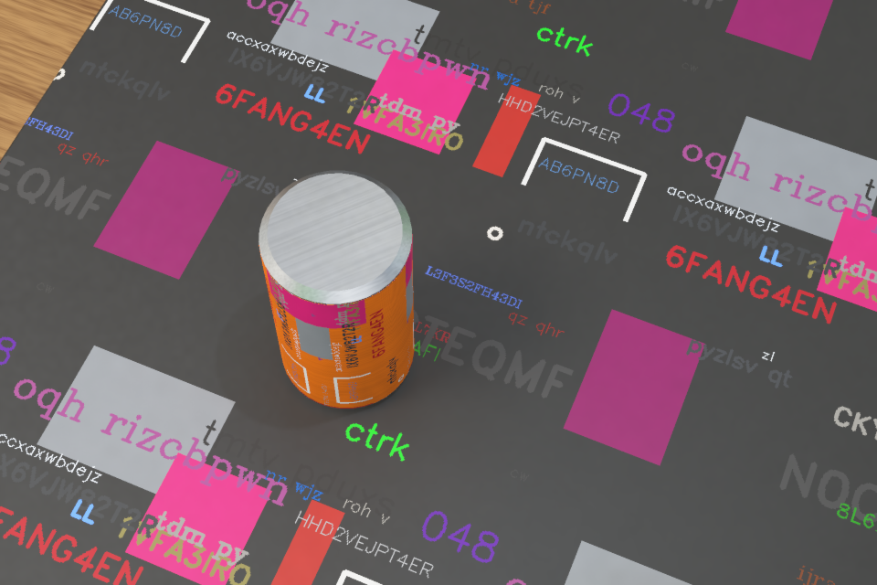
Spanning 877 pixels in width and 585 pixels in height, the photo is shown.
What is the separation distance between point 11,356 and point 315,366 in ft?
0.55

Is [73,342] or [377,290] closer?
[377,290]

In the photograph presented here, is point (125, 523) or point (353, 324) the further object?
point (125, 523)

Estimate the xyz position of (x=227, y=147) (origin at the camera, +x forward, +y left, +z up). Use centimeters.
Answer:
(79.6, 11.4, 7.8)

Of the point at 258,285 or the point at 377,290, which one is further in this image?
the point at 258,285

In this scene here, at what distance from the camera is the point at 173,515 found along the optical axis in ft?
2.30

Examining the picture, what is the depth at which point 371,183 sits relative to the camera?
25.36 inches

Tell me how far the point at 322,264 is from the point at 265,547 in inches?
5.99

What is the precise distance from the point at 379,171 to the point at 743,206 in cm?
19.4

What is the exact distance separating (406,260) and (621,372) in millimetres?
159

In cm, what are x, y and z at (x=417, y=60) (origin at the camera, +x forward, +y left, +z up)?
(82.3, 1.1, 12.9)

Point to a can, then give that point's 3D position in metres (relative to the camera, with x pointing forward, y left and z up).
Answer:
[341,286], at (0.621, 0.041, 0.002)

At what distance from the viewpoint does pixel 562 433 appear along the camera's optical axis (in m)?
0.72

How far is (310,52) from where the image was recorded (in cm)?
82.6

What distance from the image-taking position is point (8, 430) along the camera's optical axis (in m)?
0.72

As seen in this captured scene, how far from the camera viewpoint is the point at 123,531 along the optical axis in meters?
0.70

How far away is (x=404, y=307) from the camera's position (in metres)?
0.66

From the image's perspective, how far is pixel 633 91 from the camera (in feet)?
2.67
